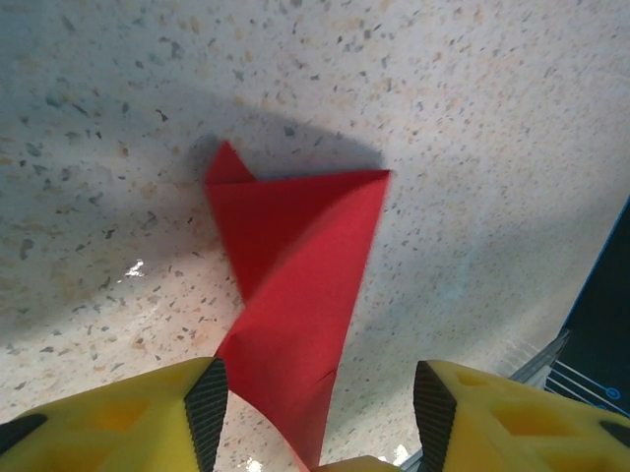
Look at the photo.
The gap between the jaw tips and the red paper at 296,235 is about 5.0 centimeters.
